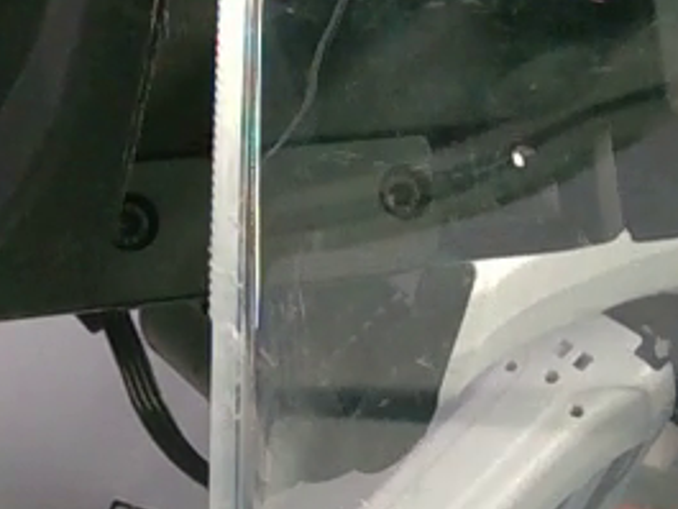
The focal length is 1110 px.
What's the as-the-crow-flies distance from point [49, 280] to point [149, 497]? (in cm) 66.1 centimeters
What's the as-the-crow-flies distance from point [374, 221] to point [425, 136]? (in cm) 1.5 centimeters
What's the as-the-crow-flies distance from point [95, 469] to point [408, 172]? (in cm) 63.8 centimeters
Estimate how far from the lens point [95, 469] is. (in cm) 75.1 centimeters
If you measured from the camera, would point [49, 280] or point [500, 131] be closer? Point [49, 280]
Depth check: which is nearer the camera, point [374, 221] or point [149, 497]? Point [374, 221]
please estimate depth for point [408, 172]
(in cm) 16.0 centimeters
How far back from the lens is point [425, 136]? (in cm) 16.2 centimeters
